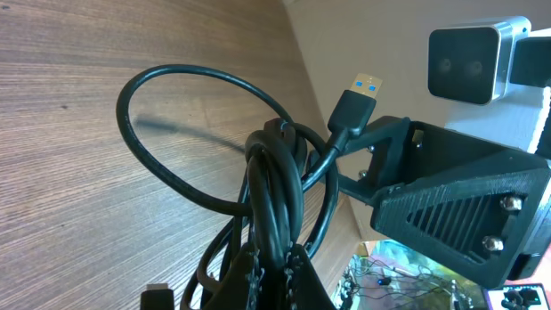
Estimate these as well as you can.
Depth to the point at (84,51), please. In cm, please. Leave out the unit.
34.7

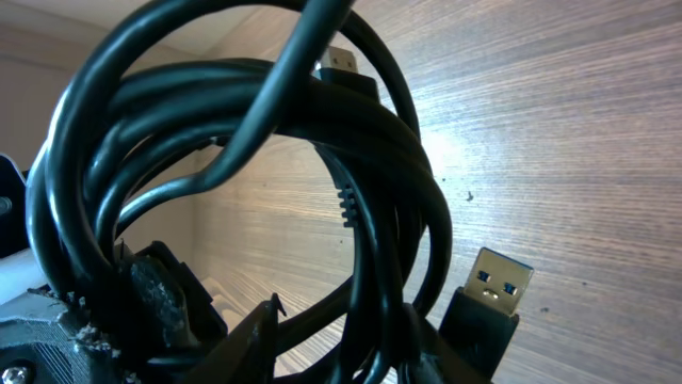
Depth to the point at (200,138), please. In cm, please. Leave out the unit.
7.3

